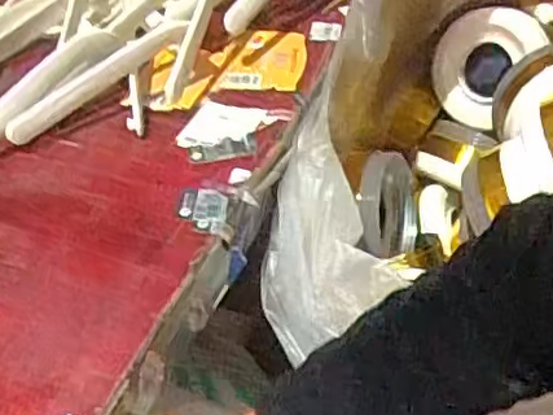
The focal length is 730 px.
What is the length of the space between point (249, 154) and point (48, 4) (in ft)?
0.82

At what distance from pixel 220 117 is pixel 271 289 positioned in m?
0.14

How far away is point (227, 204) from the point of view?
0.52 meters

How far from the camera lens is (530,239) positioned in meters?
0.35

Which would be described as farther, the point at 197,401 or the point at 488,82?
the point at 488,82

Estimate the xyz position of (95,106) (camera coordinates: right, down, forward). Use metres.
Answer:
(-0.149, -0.082, 0.600)

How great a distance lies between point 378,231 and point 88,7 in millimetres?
346

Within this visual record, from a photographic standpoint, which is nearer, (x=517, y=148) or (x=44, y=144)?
(x=44, y=144)

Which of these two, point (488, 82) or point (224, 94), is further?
point (488, 82)

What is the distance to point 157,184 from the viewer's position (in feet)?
1.75

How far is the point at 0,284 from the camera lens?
0.46m

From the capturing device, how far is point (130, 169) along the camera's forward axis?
0.55m

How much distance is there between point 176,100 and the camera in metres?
0.60

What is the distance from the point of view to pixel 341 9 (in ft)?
2.37

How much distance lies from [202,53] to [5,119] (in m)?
0.19

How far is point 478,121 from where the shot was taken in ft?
2.63

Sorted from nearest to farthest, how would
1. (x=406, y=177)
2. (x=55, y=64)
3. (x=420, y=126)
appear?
(x=55, y=64) < (x=406, y=177) < (x=420, y=126)

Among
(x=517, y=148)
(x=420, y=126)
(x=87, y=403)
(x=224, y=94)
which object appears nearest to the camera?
(x=87, y=403)

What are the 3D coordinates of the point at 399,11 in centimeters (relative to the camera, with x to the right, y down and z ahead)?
(12.3, -19.6, 73.3)

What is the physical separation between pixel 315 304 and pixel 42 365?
6.99 inches

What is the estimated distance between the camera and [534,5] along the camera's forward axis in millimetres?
814

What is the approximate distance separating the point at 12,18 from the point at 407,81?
43.5 centimetres

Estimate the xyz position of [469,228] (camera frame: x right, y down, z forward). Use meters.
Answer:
(0.180, 0.020, 0.686)
